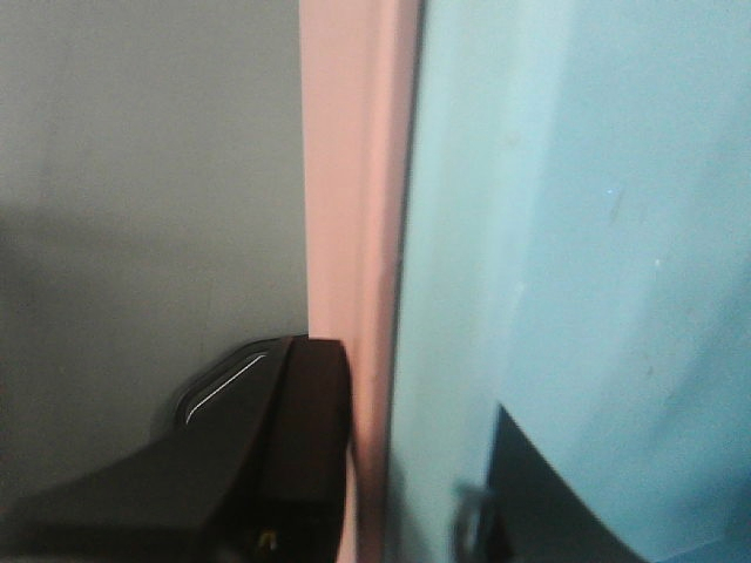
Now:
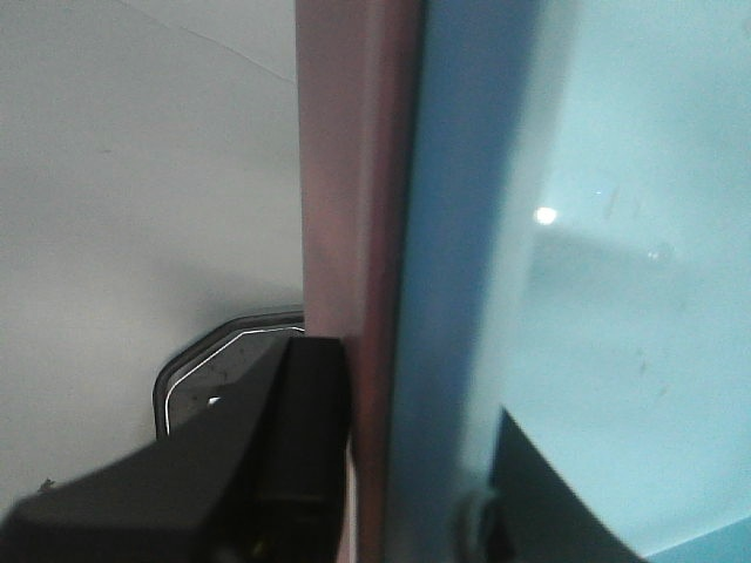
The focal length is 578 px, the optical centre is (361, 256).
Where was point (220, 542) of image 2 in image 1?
on the gripper
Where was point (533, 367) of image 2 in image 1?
[534, 364]
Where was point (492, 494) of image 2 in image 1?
on the gripper
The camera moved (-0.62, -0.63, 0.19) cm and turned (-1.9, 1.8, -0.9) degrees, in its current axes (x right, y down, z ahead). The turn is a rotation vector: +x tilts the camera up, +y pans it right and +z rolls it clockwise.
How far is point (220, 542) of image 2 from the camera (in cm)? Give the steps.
Same point in image 1: it moves with the camera, so can't triangulate
Depth by eye ≈ 6.0 cm
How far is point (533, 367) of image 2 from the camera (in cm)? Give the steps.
Same point in image 1: (534, 364)
Lens distortion: small
Without the rotation = (534, 364) rotated by (1.9, -1.8, 0.9) degrees = (512, 346)
Disparity in x = 512 - 533 = -21 px
Pixels from centre = 512 - 361 = 151 px
Depth = (focal length × move right - pixels from centre × move ahead) / disparity = (578 × (-0.62) - 151 × 0.19) / (-21) = (-358.36 - 28.69) / (-21) = -387.05 / (-21) = 18.4 cm
